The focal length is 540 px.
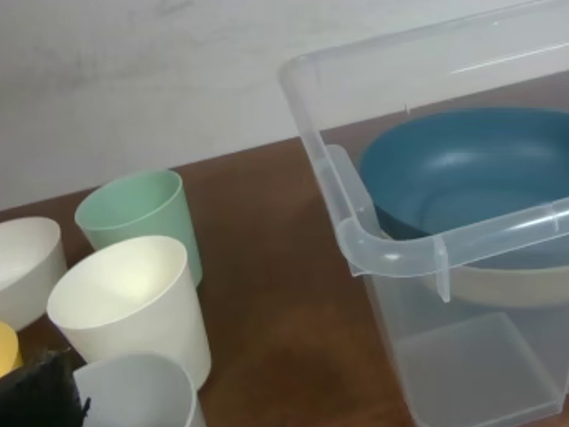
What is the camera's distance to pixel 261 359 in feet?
1.14

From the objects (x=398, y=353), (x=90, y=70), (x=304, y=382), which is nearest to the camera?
(x=398, y=353)

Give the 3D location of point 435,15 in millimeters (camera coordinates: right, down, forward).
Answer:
(169, -220, 576)

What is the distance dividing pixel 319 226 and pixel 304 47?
0.745 ft

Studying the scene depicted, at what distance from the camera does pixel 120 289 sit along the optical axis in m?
0.34

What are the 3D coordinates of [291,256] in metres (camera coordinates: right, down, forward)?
(0.007, 0.034, 0.431)

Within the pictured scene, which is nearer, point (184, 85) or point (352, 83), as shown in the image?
point (352, 83)

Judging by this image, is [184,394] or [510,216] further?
[184,394]

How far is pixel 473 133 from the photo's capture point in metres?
0.42

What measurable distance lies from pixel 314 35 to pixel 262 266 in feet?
0.92

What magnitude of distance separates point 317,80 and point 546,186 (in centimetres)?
19.1

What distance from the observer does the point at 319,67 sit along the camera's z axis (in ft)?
1.32

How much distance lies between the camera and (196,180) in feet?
1.92

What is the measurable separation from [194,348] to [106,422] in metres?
0.07

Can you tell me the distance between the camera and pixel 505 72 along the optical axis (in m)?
0.42

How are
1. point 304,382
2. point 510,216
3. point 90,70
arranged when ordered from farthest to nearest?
point 90,70
point 304,382
point 510,216

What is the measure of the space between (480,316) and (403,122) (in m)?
0.25

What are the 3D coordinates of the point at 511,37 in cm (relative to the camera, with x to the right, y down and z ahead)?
(18.2, -14.1, 40.7)

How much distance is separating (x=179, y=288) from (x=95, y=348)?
0.05m

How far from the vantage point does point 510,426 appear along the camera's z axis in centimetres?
26.3

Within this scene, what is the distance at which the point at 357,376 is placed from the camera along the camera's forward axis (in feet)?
1.04

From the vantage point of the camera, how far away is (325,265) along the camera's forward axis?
1.346 ft

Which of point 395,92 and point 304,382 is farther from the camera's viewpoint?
point 395,92
